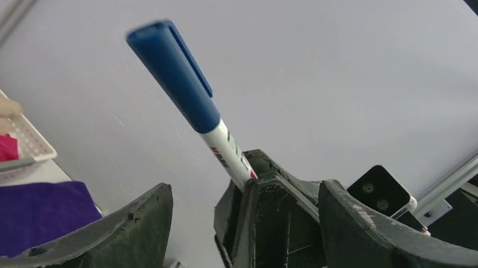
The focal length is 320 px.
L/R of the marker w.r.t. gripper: left
